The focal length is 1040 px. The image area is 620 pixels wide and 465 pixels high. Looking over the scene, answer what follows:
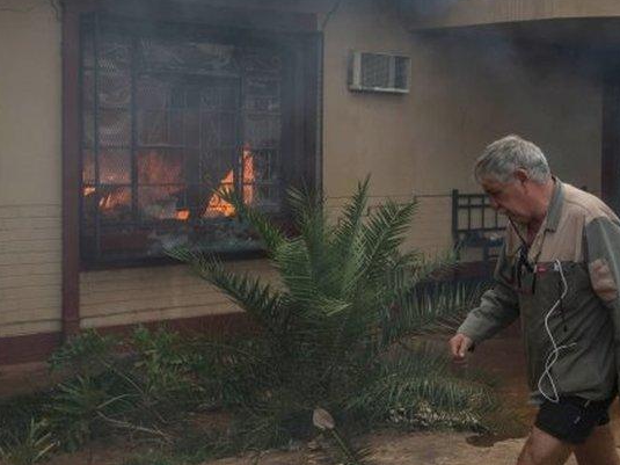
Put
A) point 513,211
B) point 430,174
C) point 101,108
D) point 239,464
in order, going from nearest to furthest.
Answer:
point 513,211 → point 239,464 → point 101,108 → point 430,174

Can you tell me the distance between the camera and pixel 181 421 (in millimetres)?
5867

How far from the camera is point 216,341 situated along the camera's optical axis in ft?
18.9

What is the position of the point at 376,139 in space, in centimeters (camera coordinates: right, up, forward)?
(59, 82, 917)

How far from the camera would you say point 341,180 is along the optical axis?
8.91m

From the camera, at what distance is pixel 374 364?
18.5 feet

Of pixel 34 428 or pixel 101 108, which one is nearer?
pixel 34 428

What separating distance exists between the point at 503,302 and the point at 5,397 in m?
3.33

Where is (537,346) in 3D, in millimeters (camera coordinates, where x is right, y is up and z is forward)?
(829, -416, 3745)

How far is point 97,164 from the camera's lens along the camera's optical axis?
25.2 ft

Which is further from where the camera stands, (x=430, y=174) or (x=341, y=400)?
(x=430, y=174)

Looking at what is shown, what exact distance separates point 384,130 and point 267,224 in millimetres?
3602

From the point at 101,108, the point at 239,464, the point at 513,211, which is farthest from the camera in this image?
the point at 101,108

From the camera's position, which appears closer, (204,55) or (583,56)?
(204,55)

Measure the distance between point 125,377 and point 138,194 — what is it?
2312 mm

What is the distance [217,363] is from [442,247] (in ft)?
14.4

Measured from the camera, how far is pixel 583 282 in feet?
11.8

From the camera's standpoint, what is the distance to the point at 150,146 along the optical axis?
7.94 m

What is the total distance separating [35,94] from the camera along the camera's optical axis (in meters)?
7.37

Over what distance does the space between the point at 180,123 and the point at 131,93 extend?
0.45m

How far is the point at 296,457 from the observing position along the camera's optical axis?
210 inches

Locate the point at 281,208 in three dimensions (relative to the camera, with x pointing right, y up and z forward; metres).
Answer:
(-0.24, 0.20, 8.66)

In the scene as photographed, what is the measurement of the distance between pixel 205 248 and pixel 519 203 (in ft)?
15.5
